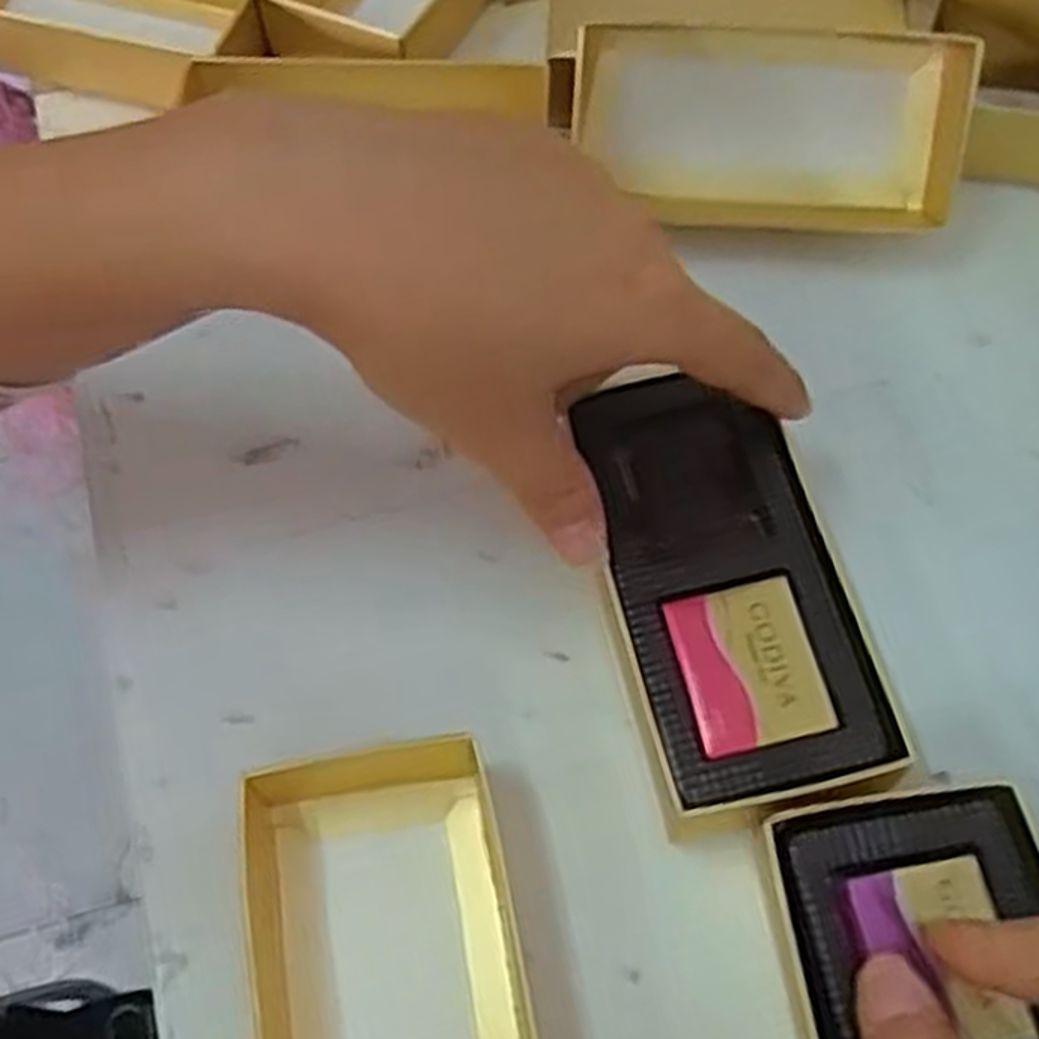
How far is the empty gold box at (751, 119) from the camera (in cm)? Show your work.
Opposite edges: (570, 127), (969, 138)
True size ≈ 12.5 cm
Apparent size = √((969 - 570)² + (138 - 127)²) = 399 px
Focal length ≈ 1190 px
Depth = focal length · true size / apparent size = 1190 · 12.5 / 399 = 37.3 cm
